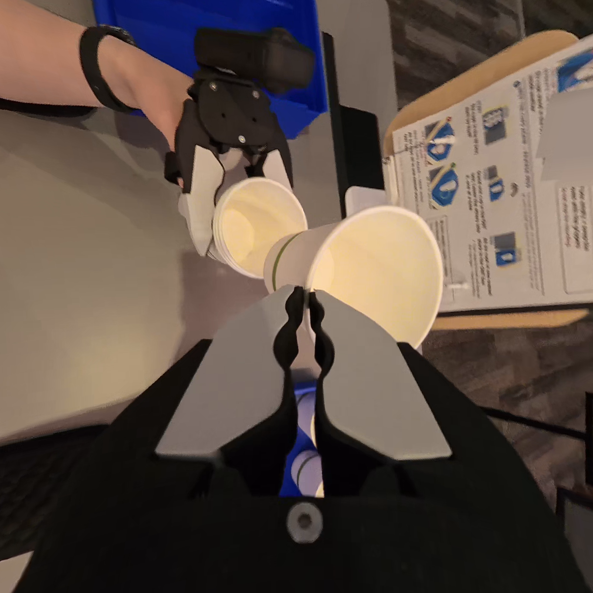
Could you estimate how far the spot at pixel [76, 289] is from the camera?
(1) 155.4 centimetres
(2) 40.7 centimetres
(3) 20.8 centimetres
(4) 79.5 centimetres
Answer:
(2) 40.7 centimetres
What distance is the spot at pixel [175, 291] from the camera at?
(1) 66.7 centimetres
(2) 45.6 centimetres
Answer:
(2) 45.6 centimetres
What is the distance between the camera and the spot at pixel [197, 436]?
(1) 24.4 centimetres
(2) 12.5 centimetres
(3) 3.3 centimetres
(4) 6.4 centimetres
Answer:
(4) 6.4 centimetres
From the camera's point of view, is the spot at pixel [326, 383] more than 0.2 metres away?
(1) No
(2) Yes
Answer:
(1) No
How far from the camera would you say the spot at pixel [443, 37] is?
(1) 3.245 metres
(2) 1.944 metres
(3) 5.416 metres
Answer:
(2) 1.944 metres
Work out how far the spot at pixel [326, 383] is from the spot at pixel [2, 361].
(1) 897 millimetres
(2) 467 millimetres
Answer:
(2) 467 millimetres
